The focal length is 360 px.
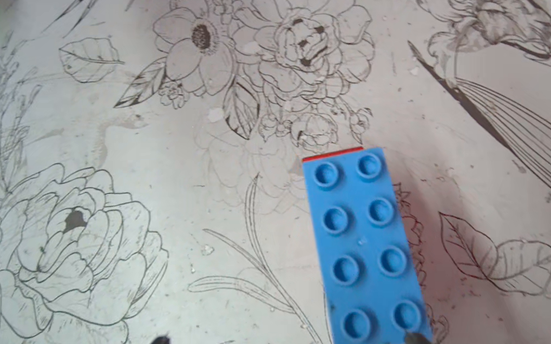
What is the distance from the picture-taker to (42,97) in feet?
0.937

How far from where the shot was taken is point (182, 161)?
254mm

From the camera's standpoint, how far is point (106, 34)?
0.972 feet

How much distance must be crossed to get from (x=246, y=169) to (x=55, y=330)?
147mm

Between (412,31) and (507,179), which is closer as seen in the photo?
(507,179)

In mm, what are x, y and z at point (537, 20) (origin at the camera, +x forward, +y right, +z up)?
(250, 188, 101)

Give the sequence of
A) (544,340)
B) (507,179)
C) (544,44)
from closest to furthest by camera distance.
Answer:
(544,340) < (507,179) < (544,44)

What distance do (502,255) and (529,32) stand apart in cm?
15.0

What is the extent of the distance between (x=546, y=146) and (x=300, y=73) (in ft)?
0.544

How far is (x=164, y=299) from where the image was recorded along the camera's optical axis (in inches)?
8.97

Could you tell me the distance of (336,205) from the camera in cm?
13.3

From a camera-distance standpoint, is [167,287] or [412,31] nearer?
[167,287]

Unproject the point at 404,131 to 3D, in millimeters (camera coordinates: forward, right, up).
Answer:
(239, 86, 26)

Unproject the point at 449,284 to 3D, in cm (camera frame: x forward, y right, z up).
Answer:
(20.9, 9.9, -5.9)

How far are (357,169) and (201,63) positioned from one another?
18.2 centimetres

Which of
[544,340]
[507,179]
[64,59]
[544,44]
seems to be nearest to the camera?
[544,340]

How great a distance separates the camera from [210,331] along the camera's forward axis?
21.9 cm

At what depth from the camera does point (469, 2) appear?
0.261 meters

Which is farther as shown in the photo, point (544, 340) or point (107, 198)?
point (107, 198)

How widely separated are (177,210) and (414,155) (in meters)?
0.158

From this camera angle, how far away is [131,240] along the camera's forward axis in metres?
0.242

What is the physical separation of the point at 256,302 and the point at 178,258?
0.184ft

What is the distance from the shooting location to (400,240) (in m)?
0.128
